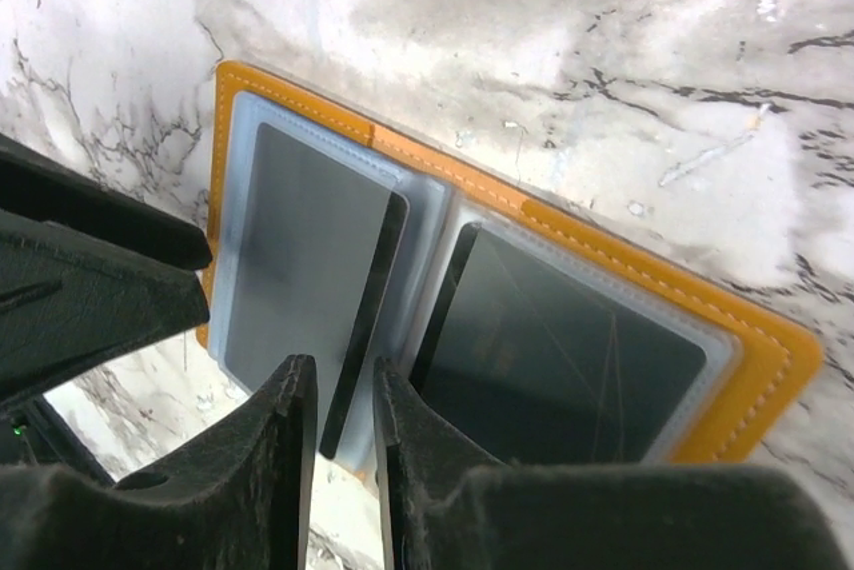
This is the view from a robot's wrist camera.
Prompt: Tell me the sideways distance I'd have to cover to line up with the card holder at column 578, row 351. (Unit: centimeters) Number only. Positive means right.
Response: 4.9

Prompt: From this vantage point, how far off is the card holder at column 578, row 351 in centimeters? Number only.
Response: 11.7

